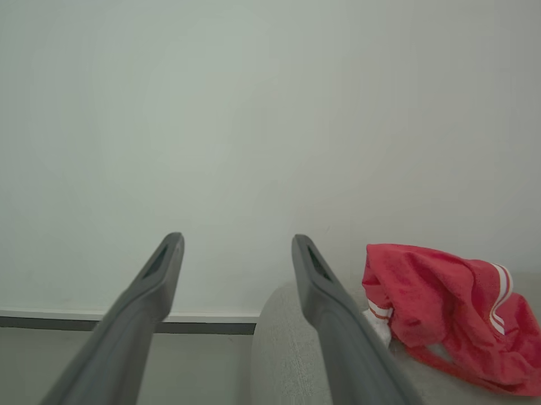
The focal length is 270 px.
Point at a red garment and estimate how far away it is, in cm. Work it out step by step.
Location: (448, 294)
Edges: (446, 372), (471, 260)
Size in the image = √((471 - 446)² + (372 - 260)²) = 115 px
True size ≈ 11.5 cm
Depth = focal length × true size / size in the image = 270 × 11.5 / 115 = 27.0 cm
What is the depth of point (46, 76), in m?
0.579
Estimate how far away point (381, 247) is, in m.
0.303
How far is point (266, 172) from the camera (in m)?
0.652
